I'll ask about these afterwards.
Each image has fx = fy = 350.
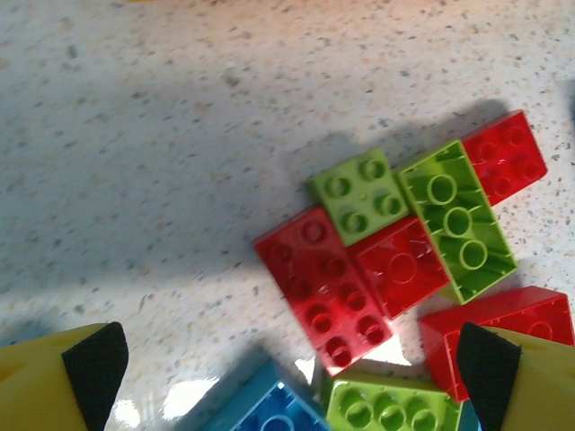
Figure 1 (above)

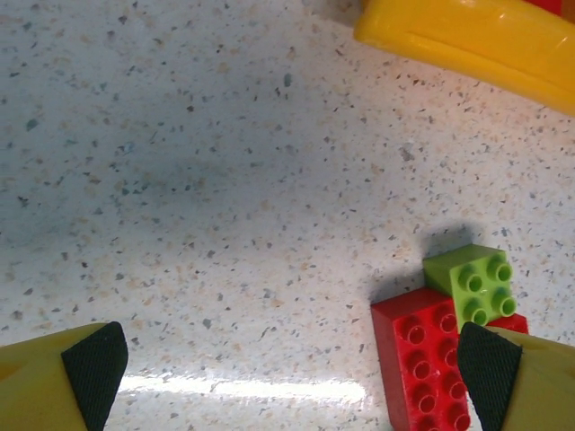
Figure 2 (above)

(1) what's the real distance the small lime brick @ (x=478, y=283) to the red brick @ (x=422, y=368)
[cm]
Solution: 4.5 centimeters
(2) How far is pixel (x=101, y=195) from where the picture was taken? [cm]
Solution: 12.8 centimeters
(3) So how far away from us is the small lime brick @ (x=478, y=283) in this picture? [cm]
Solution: 15.3 centimeters
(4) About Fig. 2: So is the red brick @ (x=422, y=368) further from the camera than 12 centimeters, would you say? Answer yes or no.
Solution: yes
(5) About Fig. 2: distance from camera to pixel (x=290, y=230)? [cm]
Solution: 14.9 centimeters
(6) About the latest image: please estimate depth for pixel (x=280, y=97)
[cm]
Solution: 14.4 centimeters
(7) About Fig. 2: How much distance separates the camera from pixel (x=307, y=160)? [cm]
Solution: 14.9 centimeters
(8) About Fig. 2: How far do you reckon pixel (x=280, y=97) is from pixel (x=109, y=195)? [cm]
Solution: 7.7 centimeters
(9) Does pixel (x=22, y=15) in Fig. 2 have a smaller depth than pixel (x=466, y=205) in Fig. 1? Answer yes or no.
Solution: yes
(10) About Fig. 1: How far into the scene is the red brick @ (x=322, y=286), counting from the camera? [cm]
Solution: 14.0 centimeters
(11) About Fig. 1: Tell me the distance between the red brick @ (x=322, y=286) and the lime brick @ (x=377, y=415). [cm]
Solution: 6.8 centimeters
